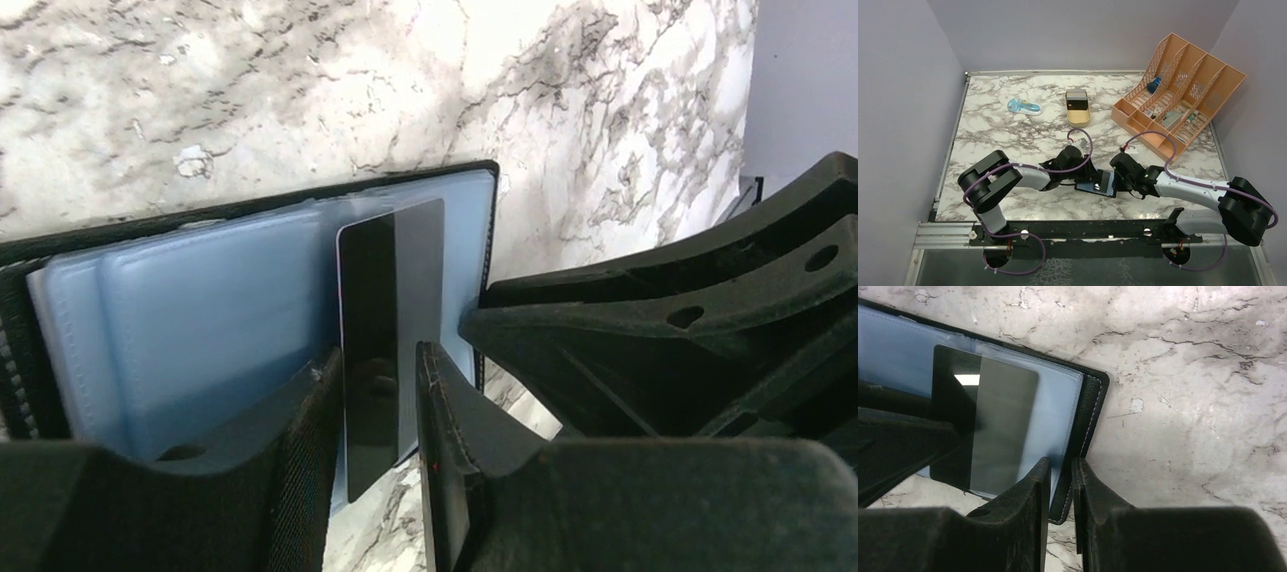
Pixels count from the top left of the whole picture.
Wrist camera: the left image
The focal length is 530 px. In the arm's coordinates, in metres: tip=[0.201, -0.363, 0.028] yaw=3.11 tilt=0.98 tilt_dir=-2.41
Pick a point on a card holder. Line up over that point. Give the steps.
Card holder: at (191, 306)
Where the gripper would land: (361, 346)
Gap right in the image ≈ -0.048 m
Gap up in the image ≈ 0.022 m
Image right, in the arm's axes = (cos(yaw), sin(yaw)) = (cos(3.11), sin(3.11)) = (-1.000, 0.032)
Image up, in the arm's axes = (-sin(yaw), cos(yaw)) = (-0.032, -1.000)
Move = gap right × image right + gap up × image up = -0.048 × (-1.000, 0.032) + 0.022 × (-0.032, -1.000) = (0.047, -0.024) m
Goal = tip + move = (0.201, -0.363) + (0.047, -0.024) = (0.248, -0.387) m
Length of the move = √(0.047² + (-0.024)²) = 0.053 m
Already lined up (within 0.02 m)? 0.053 ≥ 0.02, so no
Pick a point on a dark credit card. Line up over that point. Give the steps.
Dark credit card: at (372, 282)
Where the gripper would land: (361, 346)
Gap right in the image ≈ 0.004 m
Gap up in the image ≈ 0.018 m
Image right, in the arm's axes = (cos(yaw), sin(yaw)) = (cos(3.11), sin(3.11)) = (-1.000, 0.032)
Image up, in the arm's axes = (-sin(yaw), cos(yaw)) = (-0.032, -1.000)
Move = gap right × image right + gap up × image up = 0.004 × (-1.000, 0.032) + 0.018 × (-0.032, -1.000) = (-0.005, -0.018) m
Goal = tip + move = (0.201, -0.363) + (-0.005, -0.018) = (0.196, -0.381) m
Length of the move = √((-0.005)² + (-0.018)²) = 0.019 m
Already lined up (within 0.02 m)? 0.019 < 0.02, so yes
